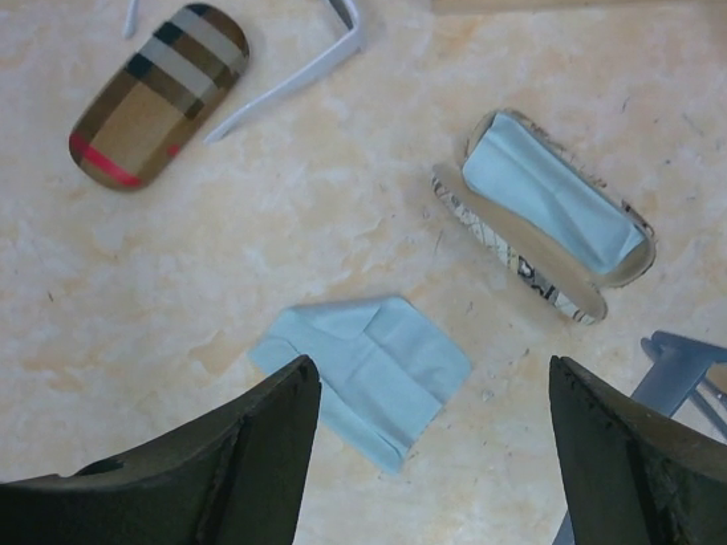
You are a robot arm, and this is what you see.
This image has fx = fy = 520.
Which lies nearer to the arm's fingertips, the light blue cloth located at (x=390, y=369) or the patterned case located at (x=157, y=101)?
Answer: Nearer: the light blue cloth
